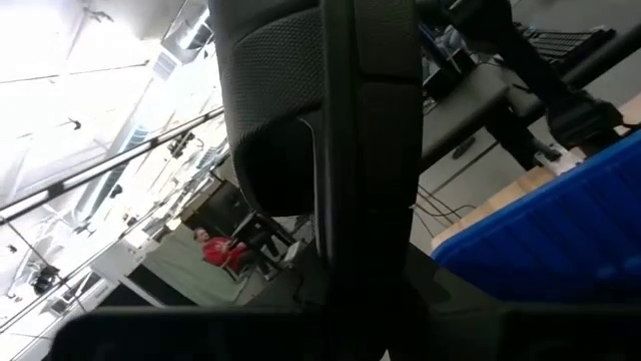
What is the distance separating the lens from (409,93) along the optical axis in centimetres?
7.2

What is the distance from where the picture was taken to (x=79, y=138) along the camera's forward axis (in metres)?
3.350

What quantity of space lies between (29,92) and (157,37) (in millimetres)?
1200

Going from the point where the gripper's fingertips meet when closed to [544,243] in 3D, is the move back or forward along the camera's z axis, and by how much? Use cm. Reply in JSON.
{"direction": "forward", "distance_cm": 29.6}

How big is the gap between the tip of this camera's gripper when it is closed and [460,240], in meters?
0.382

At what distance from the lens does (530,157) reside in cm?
87.7

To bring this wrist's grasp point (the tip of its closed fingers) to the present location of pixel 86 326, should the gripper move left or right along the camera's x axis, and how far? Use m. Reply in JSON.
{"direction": "left", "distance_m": 0.036}

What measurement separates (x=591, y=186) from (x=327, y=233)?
0.415m

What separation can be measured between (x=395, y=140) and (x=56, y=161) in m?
4.272

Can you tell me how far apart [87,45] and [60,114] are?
74.0cm

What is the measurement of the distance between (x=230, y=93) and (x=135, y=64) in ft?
12.691

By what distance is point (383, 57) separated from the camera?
2.82 inches

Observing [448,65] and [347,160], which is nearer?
[347,160]

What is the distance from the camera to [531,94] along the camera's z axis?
85.5cm

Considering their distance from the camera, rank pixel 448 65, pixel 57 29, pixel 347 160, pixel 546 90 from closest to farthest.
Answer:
1. pixel 347 160
2. pixel 546 90
3. pixel 448 65
4. pixel 57 29

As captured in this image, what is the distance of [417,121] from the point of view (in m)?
0.073

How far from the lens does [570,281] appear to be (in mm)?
419

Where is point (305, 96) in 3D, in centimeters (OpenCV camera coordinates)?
(-0.4, -2.0, 7.4)

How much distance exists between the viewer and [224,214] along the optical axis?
14.201ft

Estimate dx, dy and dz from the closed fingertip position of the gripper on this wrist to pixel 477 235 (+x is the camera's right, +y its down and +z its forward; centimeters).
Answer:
(19.5, 5.0, 32.1)

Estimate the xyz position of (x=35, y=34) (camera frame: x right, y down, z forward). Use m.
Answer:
(-2.030, -1.050, 2.269)

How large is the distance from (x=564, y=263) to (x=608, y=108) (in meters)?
0.288

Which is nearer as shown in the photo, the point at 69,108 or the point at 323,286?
the point at 323,286

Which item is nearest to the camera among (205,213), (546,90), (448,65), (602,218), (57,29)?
(602,218)

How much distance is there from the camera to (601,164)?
0.350m

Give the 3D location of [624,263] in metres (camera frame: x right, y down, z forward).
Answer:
(0.365, 0.097, 0.390)
